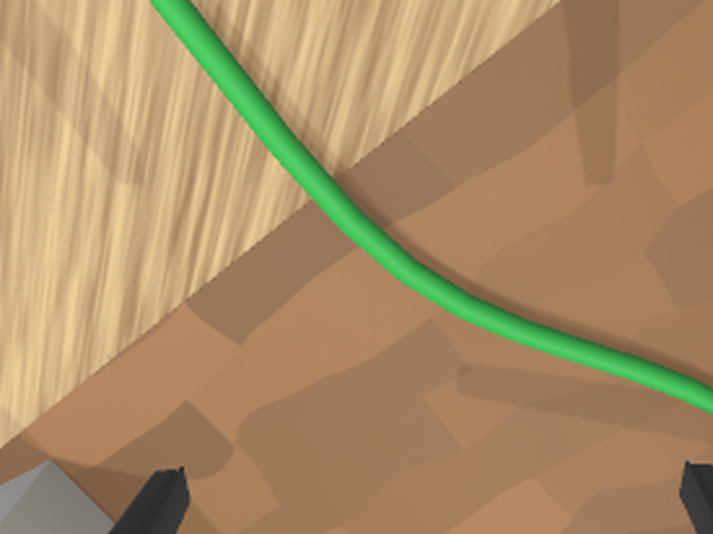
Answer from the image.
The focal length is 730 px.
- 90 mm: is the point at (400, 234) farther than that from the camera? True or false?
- true
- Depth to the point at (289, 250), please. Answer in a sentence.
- Looking through the camera, the point at (289, 250) is about 184 mm away.
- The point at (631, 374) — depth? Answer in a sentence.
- Judging by eye, the point at (631, 374) is 179 mm from the camera.
